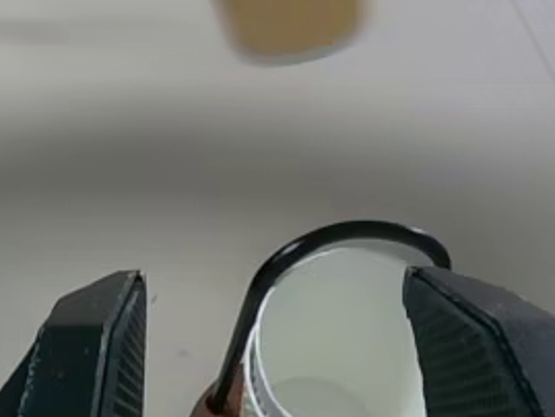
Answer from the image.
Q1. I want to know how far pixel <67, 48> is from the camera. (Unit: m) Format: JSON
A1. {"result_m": 0.454}

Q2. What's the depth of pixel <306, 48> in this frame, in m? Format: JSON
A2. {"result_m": 0.295}

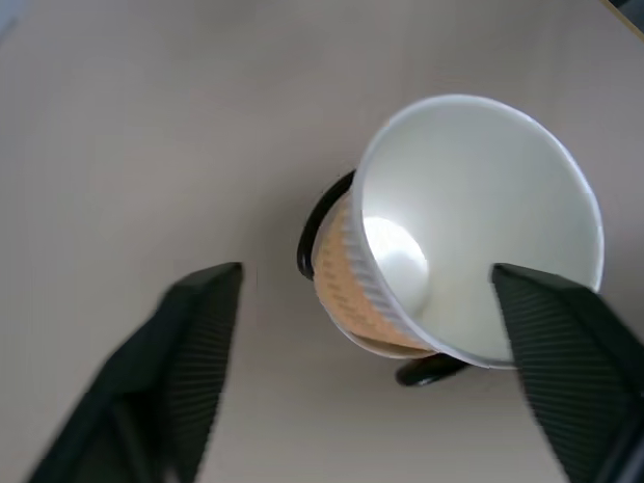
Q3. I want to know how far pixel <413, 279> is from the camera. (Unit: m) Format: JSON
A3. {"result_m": 0.189}

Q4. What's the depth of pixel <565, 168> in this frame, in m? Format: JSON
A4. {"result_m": 0.131}

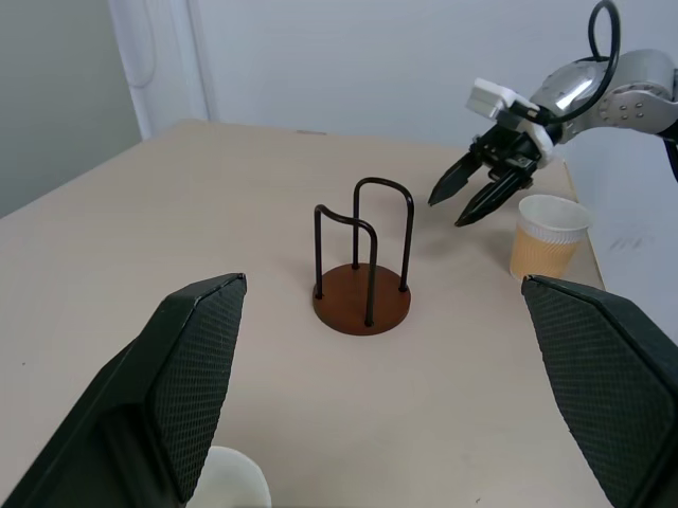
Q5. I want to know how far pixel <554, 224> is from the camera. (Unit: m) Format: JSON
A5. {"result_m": 0.451}

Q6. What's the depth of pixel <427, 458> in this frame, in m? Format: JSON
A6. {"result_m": 0.303}

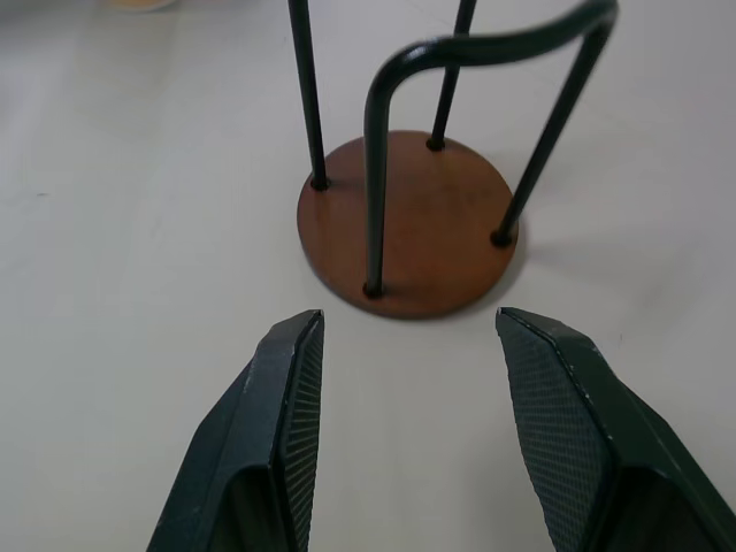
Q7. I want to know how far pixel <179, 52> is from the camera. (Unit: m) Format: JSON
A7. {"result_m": 0.284}

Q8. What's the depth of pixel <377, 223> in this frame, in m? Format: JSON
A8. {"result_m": 0.148}

